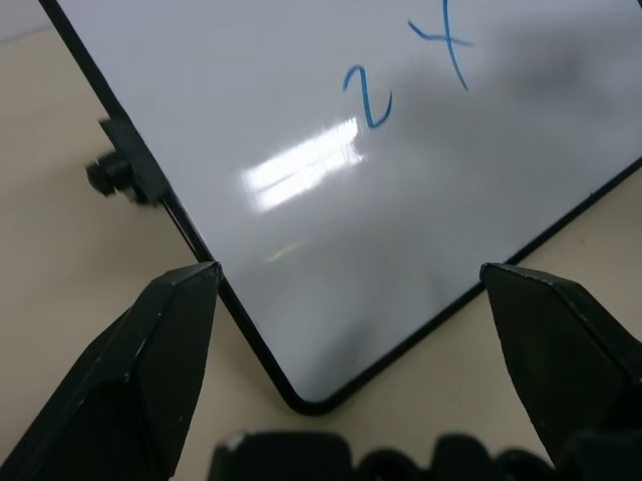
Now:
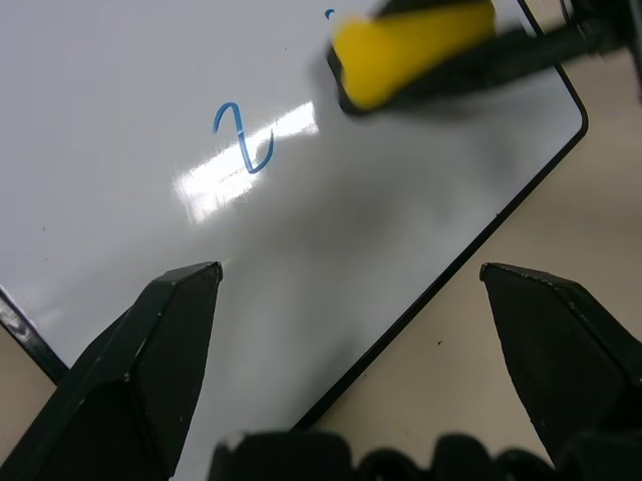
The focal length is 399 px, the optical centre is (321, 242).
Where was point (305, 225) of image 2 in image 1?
[410, 180]
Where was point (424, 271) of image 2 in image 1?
[510, 238]
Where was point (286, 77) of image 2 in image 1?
[407, 49]
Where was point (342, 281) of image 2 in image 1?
[437, 233]
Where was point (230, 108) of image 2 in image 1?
[357, 72]
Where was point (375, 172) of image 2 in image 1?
[475, 143]
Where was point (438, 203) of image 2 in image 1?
[529, 180]
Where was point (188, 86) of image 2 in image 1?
[327, 47]
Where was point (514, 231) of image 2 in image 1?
[598, 218]
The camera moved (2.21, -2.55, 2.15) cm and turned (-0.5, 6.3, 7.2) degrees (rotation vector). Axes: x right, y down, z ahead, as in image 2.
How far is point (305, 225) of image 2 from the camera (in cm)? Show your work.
In image 1: (410, 180)
Lens distortion: small
Without the rotation = (410, 180) rotated by (0.5, -6.3, -7.2) degrees = (357, 170)
Disparity in y = 170 - 225 = -55 px
Pixels from centre = 170 - 242 = -72 px
Depth = (focal length * move down - pixels from centre * move ahead) / disparity = (399 * (-2.55) - (-72) * 2.15) / (-55) = (-1017.45 - (-154.8)) / (-55) = -862.65 / (-55) = 15.7 cm
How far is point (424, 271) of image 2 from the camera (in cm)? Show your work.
In image 1: (510, 238)
Lens distortion: small
Without the rotation = (510, 238) rotated by (0.5, -6.3, -7.2) degrees = (457, 215)
Disparity in y = 215 - 271 = -56 px
Pixels from centre = 215 - 242 = -27 px
Depth = (focal length * move down - pixels from centre * move ahead) / disparity = (399 * (-2.55) - (-27) * 2.15) / (-56) = (-1017.45 - (-58.05)) / (-56) = -959.4 / (-56) = 17.1 cm
